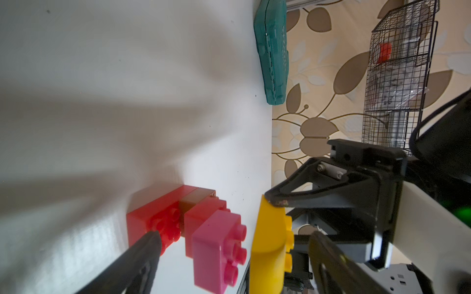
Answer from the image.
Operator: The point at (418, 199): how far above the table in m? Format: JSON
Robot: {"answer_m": 0.192}
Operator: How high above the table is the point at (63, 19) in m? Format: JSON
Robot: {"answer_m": 0.000}
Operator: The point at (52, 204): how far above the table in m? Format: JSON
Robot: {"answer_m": 0.000}
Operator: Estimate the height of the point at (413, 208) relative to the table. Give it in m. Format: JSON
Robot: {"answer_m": 0.191}
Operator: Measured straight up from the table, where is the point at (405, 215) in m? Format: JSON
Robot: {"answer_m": 0.190}
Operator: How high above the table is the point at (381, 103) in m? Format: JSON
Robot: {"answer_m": 0.310}
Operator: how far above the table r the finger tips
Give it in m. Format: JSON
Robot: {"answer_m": 0.080}
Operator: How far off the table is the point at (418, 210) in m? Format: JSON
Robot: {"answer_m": 0.192}
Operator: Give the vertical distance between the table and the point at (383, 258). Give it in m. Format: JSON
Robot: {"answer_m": 0.183}
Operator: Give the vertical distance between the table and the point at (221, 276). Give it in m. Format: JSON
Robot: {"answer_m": 0.075}
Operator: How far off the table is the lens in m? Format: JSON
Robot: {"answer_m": 0.113}
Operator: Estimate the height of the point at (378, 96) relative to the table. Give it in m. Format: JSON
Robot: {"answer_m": 0.303}
